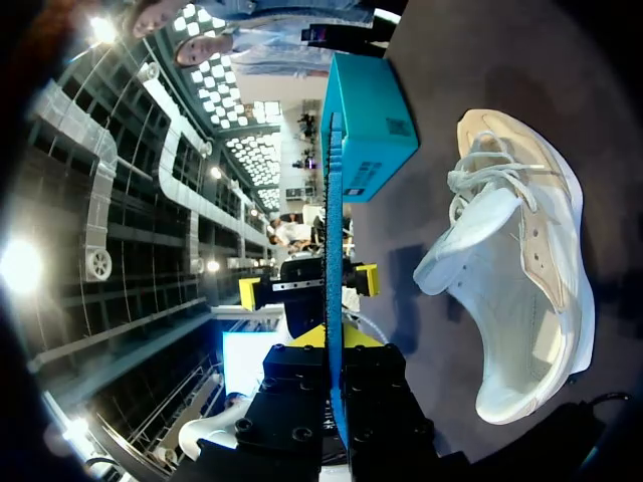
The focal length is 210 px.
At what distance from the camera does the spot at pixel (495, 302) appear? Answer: 134 mm or so.
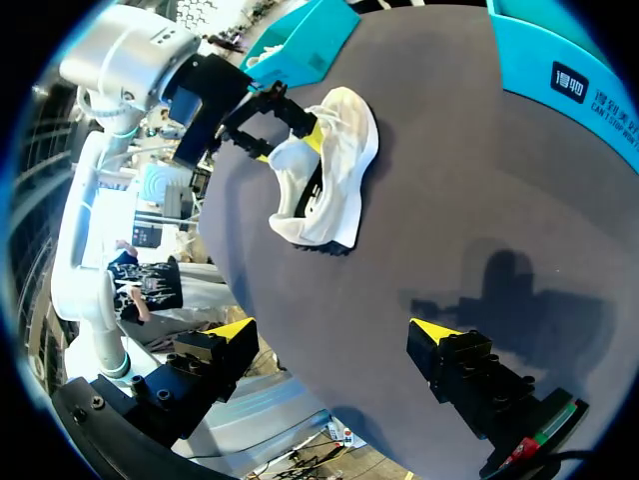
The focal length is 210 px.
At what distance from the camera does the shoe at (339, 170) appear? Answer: 261 mm or so.
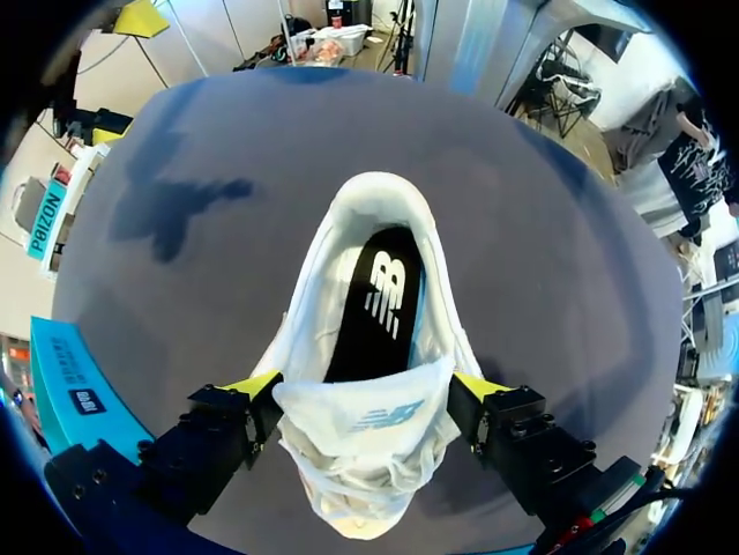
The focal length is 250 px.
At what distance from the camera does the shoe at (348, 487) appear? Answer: 105 mm or so.
